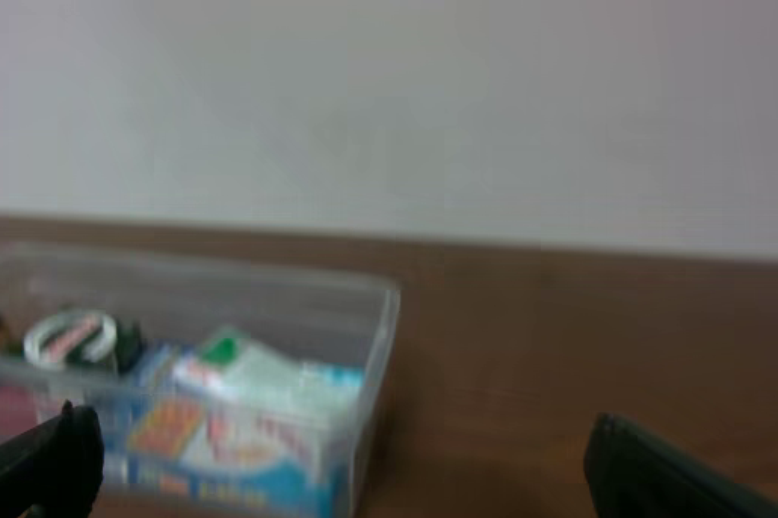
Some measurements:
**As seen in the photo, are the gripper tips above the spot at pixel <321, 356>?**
No.

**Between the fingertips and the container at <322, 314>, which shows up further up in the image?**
The container at <322, 314> is further up in the image.

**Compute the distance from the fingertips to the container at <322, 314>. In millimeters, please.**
The gap is 238 mm.

